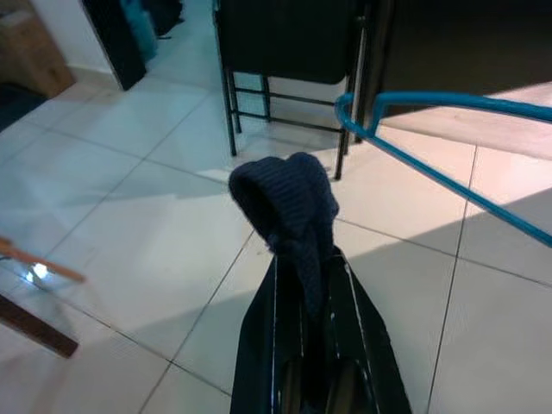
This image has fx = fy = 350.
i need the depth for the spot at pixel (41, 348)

about 89.8 centimeters

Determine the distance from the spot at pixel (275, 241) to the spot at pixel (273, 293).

about 1.1 centimeters

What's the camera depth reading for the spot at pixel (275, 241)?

about 7.7 centimeters

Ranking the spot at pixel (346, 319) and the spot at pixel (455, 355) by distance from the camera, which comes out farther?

the spot at pixel (455, 355)

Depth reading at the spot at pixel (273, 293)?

about 7.4 centimeters

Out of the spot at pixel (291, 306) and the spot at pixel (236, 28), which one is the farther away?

the spot at pixel (236, 28)

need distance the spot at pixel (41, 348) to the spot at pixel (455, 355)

about 102.5 centimeters

